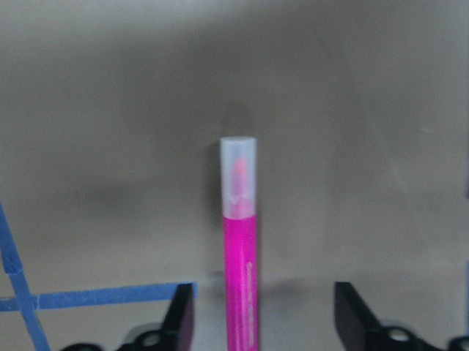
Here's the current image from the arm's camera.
Would you say the pink pen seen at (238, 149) is left or right of the gripper? Answer in a sentence.
Relative to the end effector, the pink pen falls on the left.

In the gripper's frame of reference, is the pink pen up or down from the jaws' axis, and how much? Answer in a sentence.
Seen from the wrist camera, the pink pen sits off the gripper axis vertically, at 7.0 cm up.

